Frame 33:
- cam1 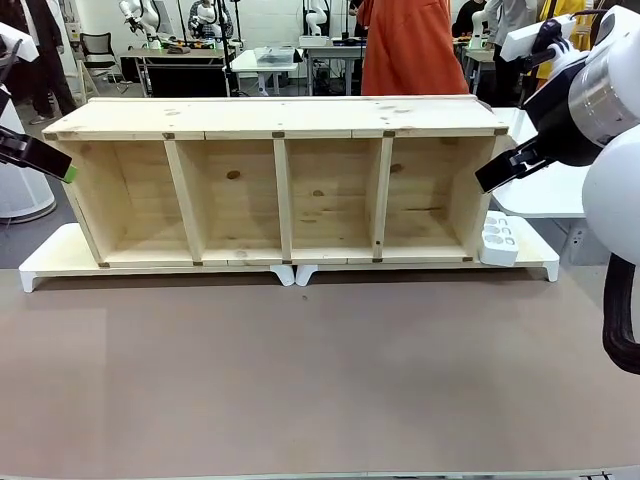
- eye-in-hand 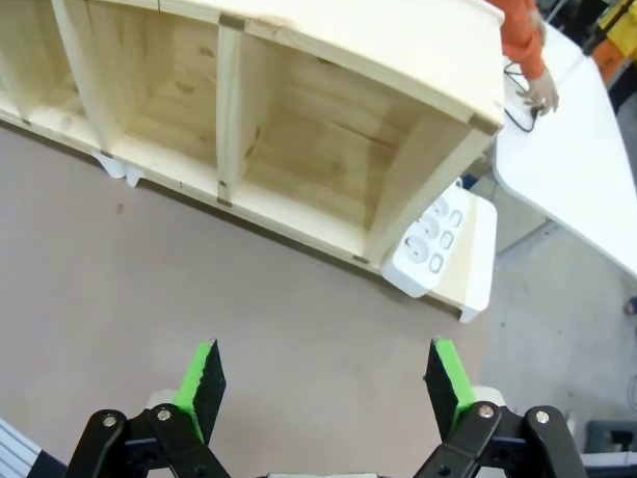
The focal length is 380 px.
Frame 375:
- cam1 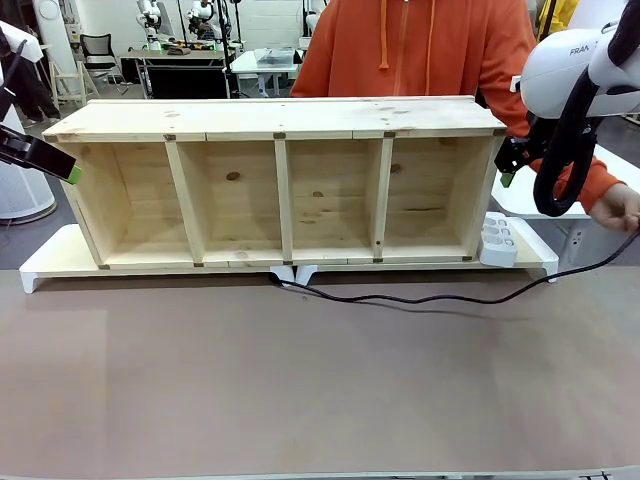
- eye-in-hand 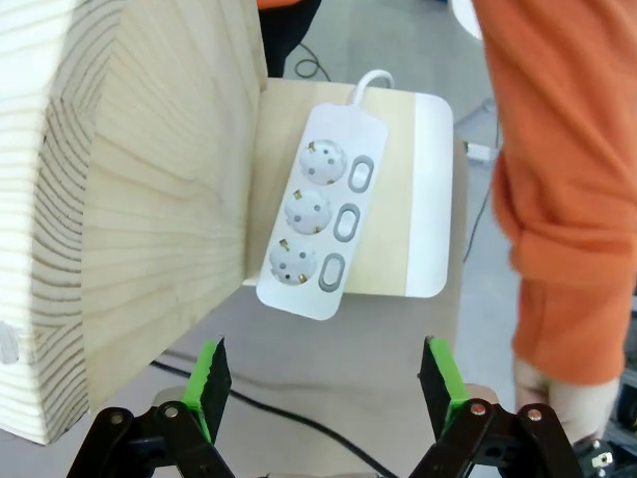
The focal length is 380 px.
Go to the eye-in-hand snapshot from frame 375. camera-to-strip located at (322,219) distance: 12.0 inches
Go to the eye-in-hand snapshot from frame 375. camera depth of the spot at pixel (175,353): 15.0 inches
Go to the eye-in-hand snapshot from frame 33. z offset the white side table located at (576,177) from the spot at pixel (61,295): 15.4 inches
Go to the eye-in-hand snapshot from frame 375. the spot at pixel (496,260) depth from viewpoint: 52.8 inches
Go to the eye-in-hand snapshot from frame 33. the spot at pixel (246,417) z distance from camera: 16.7 inches
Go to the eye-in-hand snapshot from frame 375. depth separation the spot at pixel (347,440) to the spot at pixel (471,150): 36.0 inches
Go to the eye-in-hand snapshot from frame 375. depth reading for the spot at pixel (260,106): 13.5 inches
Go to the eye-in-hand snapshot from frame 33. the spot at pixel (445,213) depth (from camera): 20.1 inches
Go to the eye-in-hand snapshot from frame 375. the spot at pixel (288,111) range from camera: 13.5 inches
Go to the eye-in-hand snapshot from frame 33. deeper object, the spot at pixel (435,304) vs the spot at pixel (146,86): The spot at pixel (435,304)
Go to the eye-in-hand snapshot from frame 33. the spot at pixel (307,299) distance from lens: 20.0 inches
